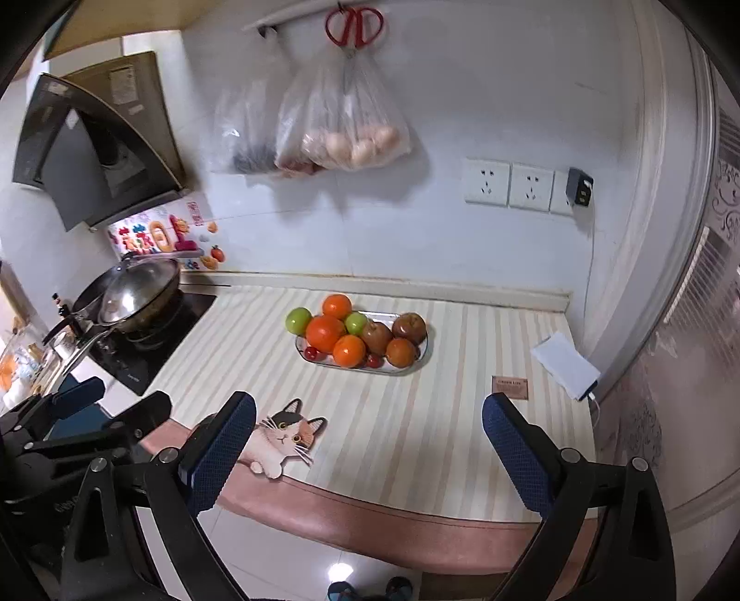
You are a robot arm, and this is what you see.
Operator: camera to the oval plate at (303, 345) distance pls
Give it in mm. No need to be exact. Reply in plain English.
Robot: The range from the camera to the oval plate at (303, 345) is 596 millimeters.
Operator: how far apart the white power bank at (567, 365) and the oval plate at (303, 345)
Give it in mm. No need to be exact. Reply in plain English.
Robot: Straight-line distance, the white power bank at (567, 365) to the oval plate at (303, 345): 555 millimeters.
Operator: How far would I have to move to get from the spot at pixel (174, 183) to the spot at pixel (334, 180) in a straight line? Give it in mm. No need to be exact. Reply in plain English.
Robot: The 3D distance between the spot at pixel (174, 183) and the spot at pixel (334, 180) comes to 417 millimeters.
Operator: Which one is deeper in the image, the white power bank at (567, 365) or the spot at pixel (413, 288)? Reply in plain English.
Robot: Measured from the camera, the farther of the spot at pixel (413, 288) and the white power bank at (567, 365) is the spot at pixel (413, 288).
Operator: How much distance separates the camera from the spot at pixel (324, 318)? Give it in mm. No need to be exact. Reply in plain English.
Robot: Along the camera's viewing axis, the spot at pixel (324, 318) is 567 millimeters out.
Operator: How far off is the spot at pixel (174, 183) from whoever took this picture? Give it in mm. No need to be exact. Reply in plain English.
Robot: The range from the camera to the spot at pixel (174, 183) is 540 millimeters.
